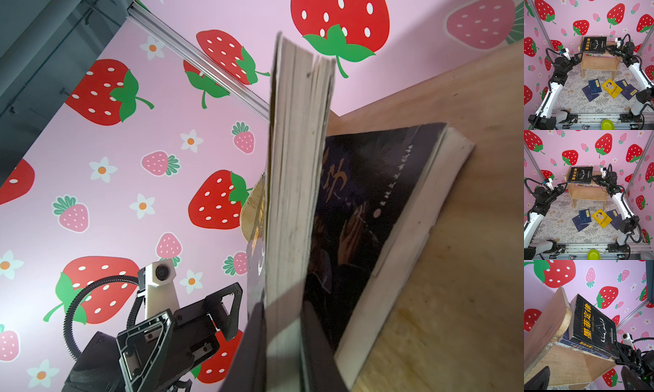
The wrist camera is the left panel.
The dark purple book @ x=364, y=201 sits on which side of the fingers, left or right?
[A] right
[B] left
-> A
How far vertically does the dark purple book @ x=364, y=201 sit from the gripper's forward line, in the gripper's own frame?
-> Up by 0.010m.
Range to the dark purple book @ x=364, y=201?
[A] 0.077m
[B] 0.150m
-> B
